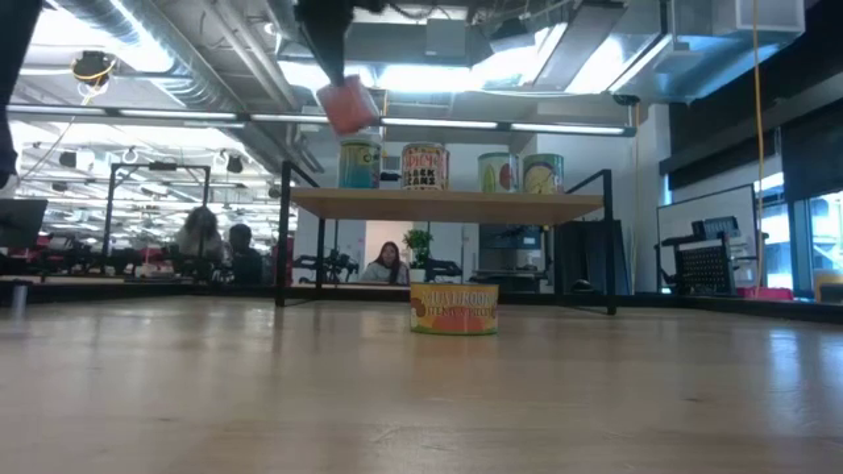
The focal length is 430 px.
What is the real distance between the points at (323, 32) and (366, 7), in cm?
8.0
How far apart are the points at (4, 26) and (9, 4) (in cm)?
2.1
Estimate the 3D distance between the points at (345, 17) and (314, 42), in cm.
4.6
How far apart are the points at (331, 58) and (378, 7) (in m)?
0.097
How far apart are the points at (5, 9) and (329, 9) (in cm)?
29.1
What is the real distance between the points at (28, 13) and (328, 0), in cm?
28.3
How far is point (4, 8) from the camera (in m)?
0.386
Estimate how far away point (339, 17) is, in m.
0.479
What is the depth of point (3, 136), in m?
0.393
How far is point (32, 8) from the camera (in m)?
0.412
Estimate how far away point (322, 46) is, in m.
0.497
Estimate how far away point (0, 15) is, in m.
0.385
